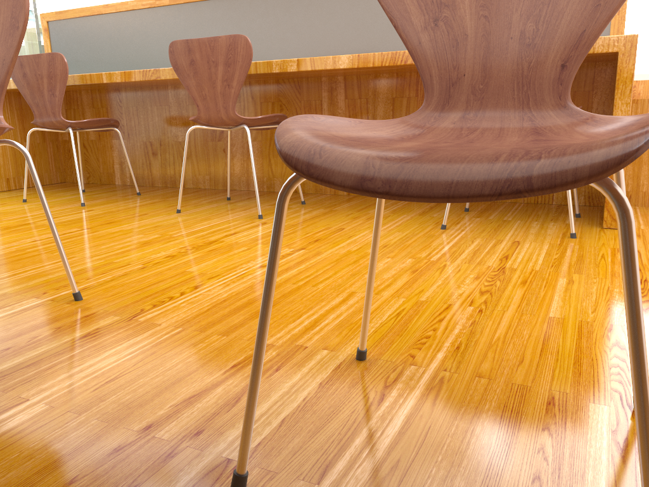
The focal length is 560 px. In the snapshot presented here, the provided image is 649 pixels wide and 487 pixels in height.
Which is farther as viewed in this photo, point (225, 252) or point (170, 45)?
point (170, 45)

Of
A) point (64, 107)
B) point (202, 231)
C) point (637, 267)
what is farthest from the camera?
point (64, 107)

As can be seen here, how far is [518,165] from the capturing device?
0.45m

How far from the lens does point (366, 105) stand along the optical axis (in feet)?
8.53

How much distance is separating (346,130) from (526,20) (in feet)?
0.85

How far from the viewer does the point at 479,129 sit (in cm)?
71

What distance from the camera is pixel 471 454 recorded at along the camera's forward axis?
2.21 ft

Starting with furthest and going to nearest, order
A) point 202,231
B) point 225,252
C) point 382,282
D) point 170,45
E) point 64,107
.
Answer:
point 64,107 → point 170,45 → point 202,231 → point 225,252 → point 382,282

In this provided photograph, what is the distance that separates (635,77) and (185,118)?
11.3ft

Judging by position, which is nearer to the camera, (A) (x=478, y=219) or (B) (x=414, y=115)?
(B) (x=414, y=115)

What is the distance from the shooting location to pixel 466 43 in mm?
728

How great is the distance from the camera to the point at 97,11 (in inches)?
127

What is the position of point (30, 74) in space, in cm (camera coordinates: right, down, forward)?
(-134, -77, 257)

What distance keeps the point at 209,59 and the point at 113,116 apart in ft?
4.63

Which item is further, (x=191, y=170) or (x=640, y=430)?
(x=191, y=170)

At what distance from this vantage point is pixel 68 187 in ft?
10.9

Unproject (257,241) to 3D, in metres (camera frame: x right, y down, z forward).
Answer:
(-0.21, -0.01, 1.80)

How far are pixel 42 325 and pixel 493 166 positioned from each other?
1.00 meters

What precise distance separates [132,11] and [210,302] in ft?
8.19

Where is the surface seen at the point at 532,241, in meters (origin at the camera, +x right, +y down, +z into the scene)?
(0.63, 0.00, 1.71)

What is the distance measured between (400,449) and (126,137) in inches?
119

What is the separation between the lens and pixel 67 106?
3437 mm

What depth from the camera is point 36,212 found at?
2.47 metres
